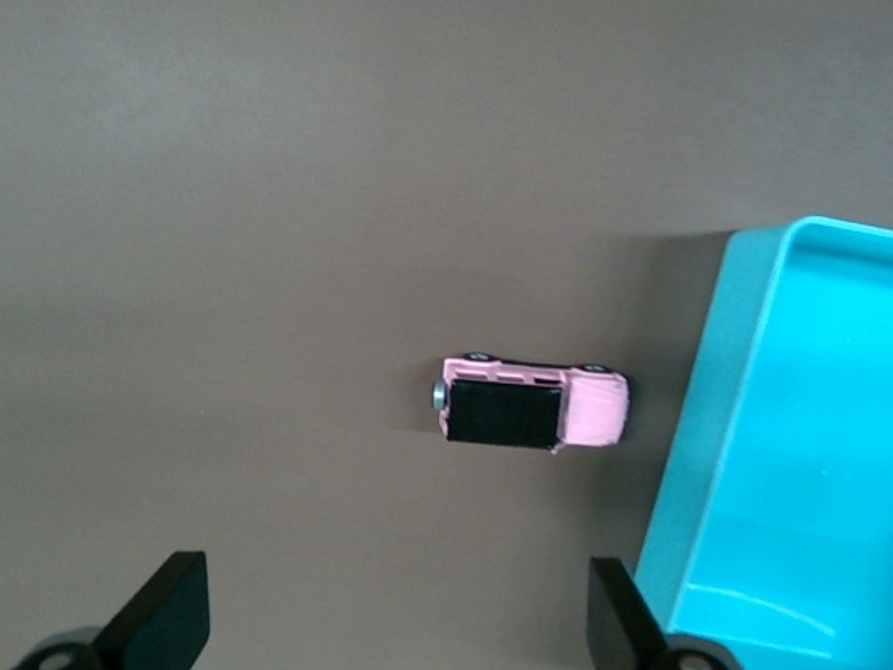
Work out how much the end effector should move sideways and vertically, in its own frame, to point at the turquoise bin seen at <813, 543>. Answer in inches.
right: 10.4, down: 4.6

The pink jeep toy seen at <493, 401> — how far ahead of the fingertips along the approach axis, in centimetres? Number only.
22.7

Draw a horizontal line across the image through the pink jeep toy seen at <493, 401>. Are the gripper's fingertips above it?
no

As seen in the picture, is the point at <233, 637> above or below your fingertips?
below

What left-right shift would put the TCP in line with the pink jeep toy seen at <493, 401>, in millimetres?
right: 41

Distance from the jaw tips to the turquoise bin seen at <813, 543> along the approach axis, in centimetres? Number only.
26.2

